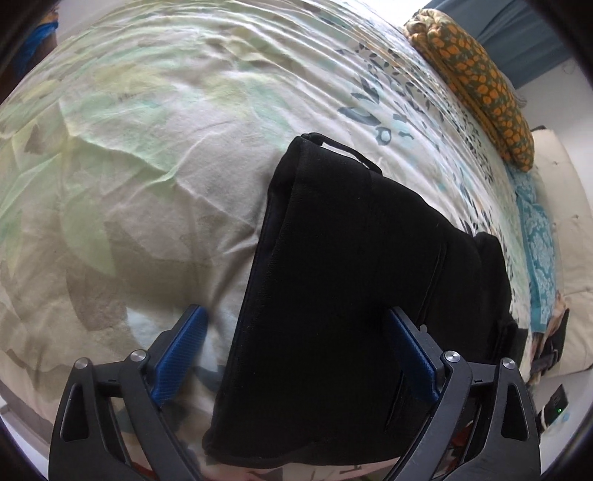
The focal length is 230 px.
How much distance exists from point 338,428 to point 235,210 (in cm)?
12.8

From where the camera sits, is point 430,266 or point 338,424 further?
point 430,266

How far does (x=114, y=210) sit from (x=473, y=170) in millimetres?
570

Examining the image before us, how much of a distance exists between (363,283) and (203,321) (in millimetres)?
74

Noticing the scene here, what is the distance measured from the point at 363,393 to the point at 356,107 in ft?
0.820

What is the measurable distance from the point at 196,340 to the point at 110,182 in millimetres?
91

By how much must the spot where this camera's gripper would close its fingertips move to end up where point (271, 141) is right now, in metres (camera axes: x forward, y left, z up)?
(0.009, 0.014, 0.103)

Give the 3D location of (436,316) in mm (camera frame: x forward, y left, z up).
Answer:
(114, -86, -43)

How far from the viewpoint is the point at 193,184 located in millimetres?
109

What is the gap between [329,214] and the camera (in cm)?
9.4

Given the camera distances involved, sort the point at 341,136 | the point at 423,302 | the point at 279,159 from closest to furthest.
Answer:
the point at 423,302, the point at 279,159, the point at 341,136

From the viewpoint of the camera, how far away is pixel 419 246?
108mm

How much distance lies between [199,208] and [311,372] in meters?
0.093

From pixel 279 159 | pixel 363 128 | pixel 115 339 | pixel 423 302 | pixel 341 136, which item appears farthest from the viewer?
pixel 363 128

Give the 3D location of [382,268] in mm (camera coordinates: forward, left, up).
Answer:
(101, -41, -11)

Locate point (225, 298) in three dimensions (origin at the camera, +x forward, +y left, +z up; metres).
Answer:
(0.102, 0.032, -0.025)

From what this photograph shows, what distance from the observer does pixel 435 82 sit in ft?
1.635

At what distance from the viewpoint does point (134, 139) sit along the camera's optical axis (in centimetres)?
9.8

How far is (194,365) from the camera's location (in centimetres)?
8.8

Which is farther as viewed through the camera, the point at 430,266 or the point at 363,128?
the point at 363,128

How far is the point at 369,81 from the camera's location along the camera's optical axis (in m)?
0.239

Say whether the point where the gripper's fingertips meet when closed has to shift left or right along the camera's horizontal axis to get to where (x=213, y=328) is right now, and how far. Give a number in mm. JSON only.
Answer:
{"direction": "left", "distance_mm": 37}

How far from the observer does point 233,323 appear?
10.1cm

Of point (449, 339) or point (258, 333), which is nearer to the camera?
point (258, 333)

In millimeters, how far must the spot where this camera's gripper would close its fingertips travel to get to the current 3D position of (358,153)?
127

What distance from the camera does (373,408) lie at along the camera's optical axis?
0.312ft

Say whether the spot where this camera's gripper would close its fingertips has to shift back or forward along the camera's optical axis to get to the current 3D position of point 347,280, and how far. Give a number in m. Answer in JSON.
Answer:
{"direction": "back", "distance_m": 0.036}
